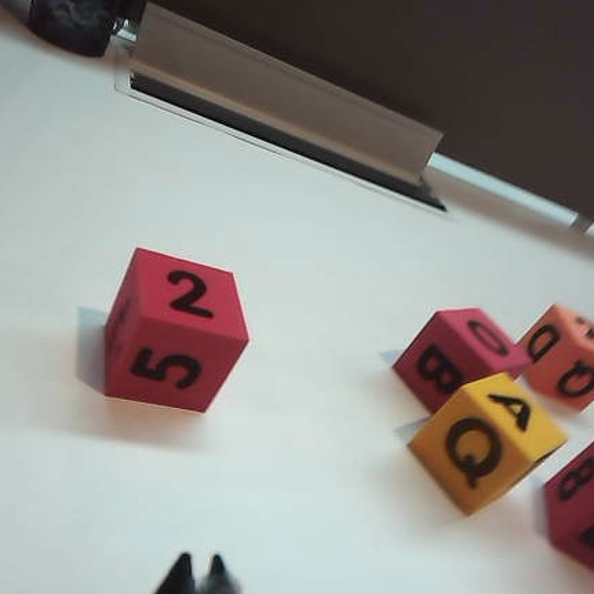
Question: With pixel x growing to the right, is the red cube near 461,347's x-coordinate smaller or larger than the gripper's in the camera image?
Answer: Larger

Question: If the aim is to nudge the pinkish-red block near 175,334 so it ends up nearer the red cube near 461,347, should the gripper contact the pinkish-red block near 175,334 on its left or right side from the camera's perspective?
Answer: Left

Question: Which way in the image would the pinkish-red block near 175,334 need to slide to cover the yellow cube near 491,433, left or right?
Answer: Right

